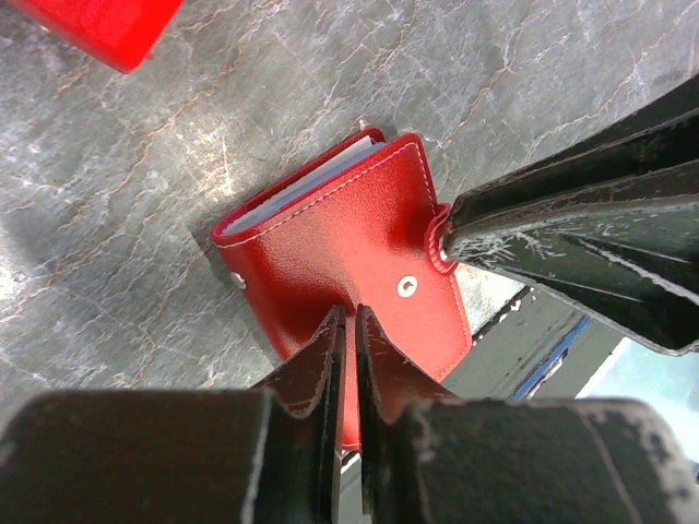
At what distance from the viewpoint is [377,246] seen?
14.9 cm

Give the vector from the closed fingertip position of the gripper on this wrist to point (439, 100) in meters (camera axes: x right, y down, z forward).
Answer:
(0.036, -0.086, 0.026)

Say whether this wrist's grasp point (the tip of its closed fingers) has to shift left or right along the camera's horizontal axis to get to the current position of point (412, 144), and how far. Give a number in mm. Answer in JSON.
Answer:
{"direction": "right", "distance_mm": 21}

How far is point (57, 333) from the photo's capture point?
11.6 centimetres

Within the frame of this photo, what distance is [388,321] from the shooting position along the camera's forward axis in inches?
6.36

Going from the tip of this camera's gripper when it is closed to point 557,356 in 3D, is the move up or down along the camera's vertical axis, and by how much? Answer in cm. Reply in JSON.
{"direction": "down", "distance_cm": 4.0}

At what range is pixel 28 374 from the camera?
0.11 meters

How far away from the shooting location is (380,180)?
142mm

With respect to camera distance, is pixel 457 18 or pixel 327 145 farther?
pixel 457 18

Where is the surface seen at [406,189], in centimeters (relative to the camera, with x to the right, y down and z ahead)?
(1.8, -2.6, 15.0)

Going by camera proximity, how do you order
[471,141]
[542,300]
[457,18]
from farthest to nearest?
[542,300], [471,141], [457,18]

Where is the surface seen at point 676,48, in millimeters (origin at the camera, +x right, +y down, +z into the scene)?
(213, -143, 282)

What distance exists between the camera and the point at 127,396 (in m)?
0.03

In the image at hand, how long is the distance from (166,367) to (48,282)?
0.04 meters

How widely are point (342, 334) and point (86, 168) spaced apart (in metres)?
0.08

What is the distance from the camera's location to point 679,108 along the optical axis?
11.7 cm

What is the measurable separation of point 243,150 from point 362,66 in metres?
0.05

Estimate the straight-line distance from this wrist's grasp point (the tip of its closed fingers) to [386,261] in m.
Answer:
0.02

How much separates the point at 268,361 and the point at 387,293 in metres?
0.05

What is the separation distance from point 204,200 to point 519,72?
15.7 cm

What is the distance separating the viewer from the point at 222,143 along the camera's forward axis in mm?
129

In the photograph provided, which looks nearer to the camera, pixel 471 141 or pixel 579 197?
pixel 579 197

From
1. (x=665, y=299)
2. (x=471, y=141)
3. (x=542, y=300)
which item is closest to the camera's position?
(x=665, y=299)

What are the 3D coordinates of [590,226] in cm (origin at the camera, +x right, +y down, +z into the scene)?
(6.7, -1.0, 12.1)

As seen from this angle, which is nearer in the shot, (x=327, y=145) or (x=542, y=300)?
(x=327, y=145)

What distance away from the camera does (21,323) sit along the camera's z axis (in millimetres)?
111

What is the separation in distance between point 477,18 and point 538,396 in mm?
218
